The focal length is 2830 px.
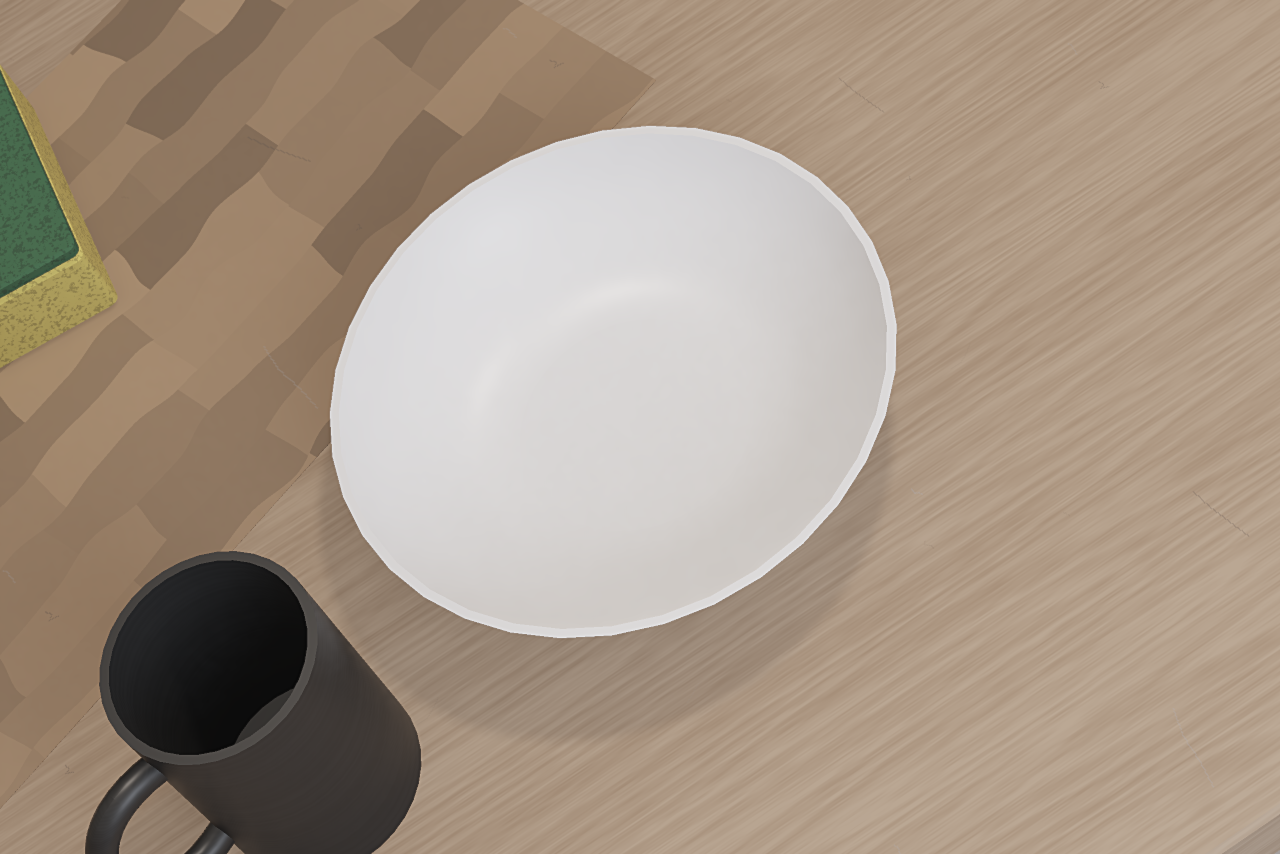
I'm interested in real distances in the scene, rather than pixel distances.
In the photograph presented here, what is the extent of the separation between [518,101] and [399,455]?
6.10 inches

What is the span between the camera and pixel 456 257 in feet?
3.099

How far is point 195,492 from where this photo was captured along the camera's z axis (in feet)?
3.146

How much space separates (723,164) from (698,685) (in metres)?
0.175

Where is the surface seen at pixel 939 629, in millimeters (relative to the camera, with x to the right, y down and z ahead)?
(91, 62, 863)

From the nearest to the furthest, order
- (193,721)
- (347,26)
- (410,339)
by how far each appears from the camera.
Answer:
1. (193,721)
2. (410,339)
3. (347,26)

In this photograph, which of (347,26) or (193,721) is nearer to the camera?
(193,721)

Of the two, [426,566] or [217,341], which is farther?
[217,341]

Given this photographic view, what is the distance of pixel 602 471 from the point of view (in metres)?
0.916

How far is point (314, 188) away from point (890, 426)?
23.9cm

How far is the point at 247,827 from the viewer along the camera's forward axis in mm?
843

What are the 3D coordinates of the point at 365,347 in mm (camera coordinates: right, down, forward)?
(-90, -26, 927)

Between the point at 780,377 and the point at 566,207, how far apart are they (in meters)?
0.096

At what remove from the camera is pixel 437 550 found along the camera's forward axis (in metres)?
0.897

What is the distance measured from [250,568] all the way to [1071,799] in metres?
0.250

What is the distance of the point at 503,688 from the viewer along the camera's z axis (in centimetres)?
89.2

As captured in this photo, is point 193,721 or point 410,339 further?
point 410,339

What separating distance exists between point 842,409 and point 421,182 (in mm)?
196

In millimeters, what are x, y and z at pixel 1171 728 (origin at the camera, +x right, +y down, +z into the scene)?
(156, 88, 828)

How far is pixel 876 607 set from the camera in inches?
34.32

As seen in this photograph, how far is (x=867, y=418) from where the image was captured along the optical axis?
0.869 metres

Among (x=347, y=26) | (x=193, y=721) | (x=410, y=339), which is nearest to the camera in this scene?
(x=193, y=721)

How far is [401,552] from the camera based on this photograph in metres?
0.886
